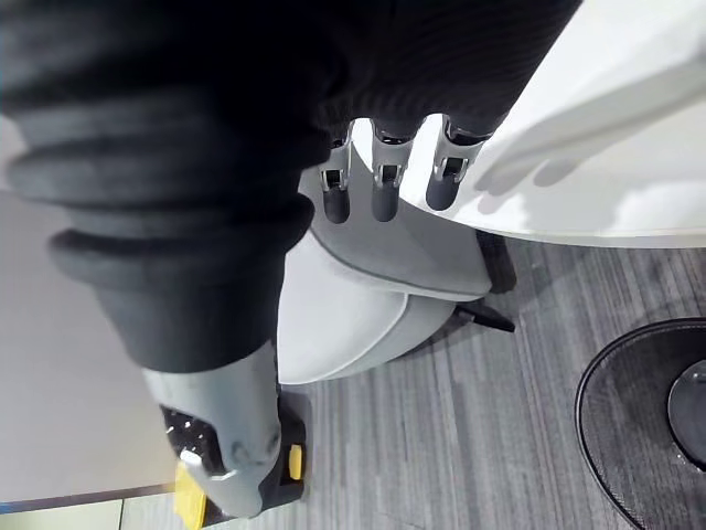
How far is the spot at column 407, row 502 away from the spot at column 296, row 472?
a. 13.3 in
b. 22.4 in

b

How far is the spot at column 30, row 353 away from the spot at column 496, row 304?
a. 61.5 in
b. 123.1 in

a

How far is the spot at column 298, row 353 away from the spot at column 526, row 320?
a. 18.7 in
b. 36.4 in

a

